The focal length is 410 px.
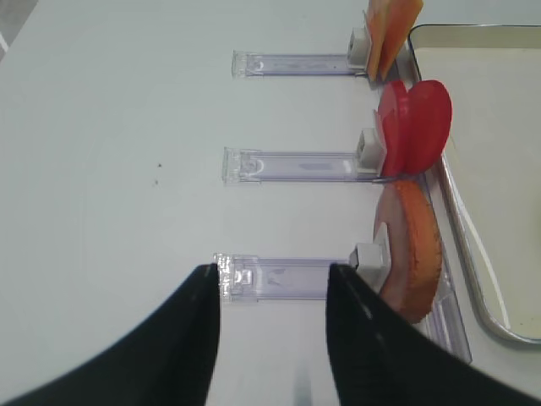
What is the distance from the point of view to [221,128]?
42.9 centimetres

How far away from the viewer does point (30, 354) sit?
0.299 meters

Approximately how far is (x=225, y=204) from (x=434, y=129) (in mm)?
188

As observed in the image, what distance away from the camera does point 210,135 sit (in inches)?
16.64

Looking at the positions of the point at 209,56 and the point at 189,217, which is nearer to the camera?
the point at 189,217

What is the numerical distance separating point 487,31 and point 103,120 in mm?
445

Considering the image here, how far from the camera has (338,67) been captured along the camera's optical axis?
19.01 inches

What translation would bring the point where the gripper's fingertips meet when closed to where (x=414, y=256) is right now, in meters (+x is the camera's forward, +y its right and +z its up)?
(0.121, 0.082, -0.014)

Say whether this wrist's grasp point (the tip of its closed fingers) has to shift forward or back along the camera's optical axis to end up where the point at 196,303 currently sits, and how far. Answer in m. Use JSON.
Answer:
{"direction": "back", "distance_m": 0.030}

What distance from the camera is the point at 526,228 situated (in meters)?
0.357

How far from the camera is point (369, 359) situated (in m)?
0.077

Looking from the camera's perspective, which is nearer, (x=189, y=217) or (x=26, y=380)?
(x=26, y=380)

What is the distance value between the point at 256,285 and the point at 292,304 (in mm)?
32

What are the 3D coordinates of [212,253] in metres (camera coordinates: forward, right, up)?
(0.345, -0.049, -0.058)

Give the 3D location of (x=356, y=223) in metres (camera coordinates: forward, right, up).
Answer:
(0.362, 0.074, -0.034)

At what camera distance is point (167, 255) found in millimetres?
344

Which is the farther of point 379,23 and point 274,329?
point 379,23

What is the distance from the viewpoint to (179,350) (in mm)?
74

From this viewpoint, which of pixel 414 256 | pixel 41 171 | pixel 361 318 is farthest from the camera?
pixel 41 171

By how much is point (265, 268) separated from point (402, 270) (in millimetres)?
120

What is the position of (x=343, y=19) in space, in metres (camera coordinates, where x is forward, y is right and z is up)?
(0.536, 0.093, 0.211)

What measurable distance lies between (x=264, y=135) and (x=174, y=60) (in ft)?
0.531

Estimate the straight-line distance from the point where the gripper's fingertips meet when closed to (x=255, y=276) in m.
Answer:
0.217

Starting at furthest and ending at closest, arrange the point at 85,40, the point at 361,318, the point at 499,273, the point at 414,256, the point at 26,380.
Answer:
the point at 85,40 > the point at 499,273 > the point at 26,380 > the point at 414,256 > the point at 361,318

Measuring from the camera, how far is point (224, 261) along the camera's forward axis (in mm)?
340

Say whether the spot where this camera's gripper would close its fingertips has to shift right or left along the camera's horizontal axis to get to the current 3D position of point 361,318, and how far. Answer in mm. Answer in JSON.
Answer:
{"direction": "right", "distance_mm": 18}

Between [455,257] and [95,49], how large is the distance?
0.457 meters
